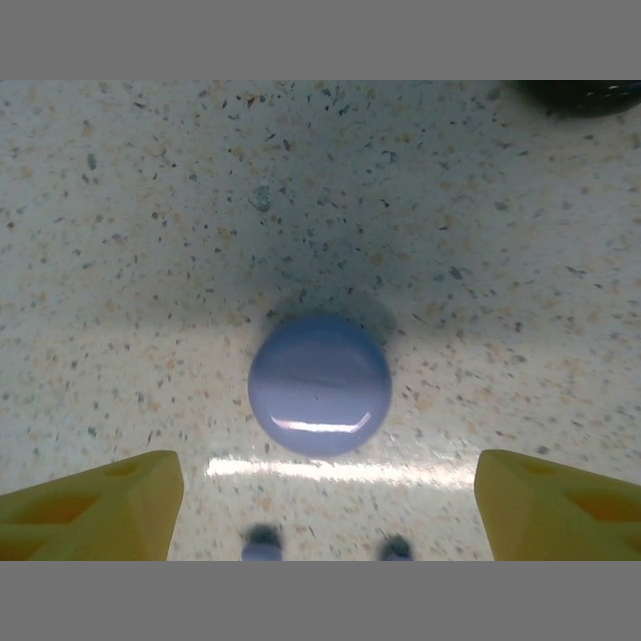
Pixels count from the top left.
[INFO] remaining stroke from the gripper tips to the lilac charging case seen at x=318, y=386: 3.8 centimeters
